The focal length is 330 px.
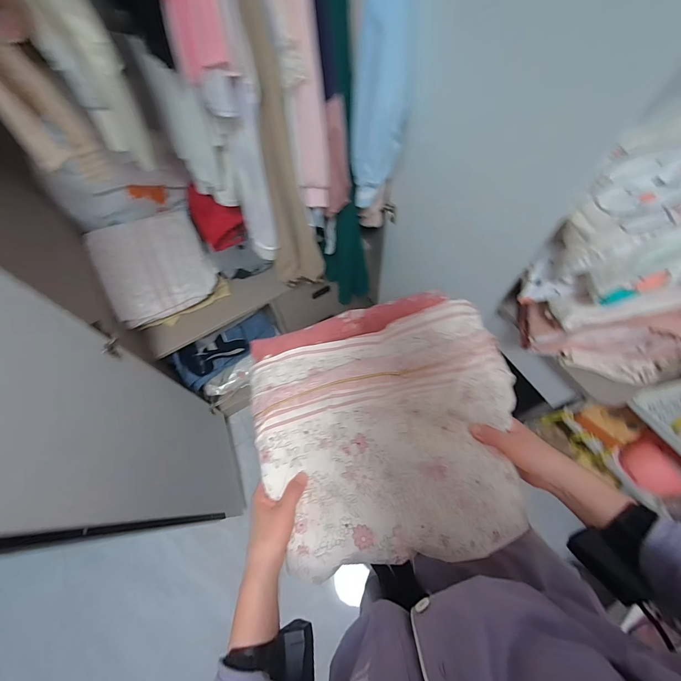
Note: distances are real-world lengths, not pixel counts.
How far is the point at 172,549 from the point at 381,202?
4.620 ft

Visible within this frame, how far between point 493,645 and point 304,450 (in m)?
0.259

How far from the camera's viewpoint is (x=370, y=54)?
542mm

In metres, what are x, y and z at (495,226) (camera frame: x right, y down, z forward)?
(0.362, -0.265, 0.768)

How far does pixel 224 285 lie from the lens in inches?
42.30

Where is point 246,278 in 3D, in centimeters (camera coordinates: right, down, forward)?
(-32.7, -21.4, 114.2)

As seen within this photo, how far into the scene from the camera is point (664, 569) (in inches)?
12.85

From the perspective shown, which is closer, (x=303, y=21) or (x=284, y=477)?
(x=284, y=477)

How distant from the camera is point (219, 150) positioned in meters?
0.710

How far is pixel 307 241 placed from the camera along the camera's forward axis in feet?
2.720

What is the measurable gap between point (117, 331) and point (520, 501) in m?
1.032

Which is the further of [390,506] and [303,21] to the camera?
[303,21]

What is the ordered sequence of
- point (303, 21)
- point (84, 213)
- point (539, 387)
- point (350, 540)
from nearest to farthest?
point (350, 540)
point (303, 21)
point (539, 387)
point (84, 213)

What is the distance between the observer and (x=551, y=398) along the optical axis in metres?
0.812

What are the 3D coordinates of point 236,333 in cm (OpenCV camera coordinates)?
(-39.1, -2.8, 124.1)

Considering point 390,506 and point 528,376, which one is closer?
point 390,506

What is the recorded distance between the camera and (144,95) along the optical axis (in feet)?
2.519

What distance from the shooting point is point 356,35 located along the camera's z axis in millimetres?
542

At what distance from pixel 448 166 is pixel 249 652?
0.930m

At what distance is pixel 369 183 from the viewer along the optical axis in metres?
0.696

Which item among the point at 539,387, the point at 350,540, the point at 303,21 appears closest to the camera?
the point at 350,540

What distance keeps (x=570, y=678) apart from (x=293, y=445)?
0.316 m

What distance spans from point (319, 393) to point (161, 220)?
94.8 cm
